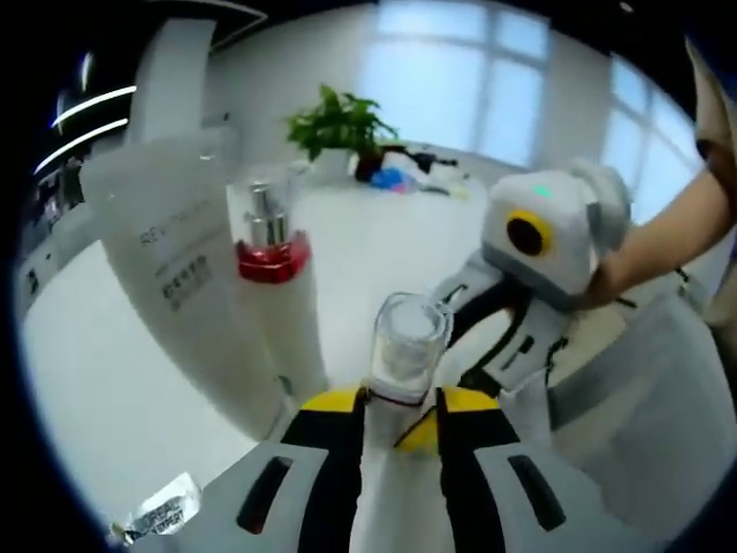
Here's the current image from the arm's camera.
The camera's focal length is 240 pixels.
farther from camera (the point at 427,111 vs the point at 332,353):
point at 427,111
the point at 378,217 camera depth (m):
0.538
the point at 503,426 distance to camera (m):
0.067
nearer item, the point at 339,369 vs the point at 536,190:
point at 536,190
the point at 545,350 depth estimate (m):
0.119
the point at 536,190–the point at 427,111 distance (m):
2.142
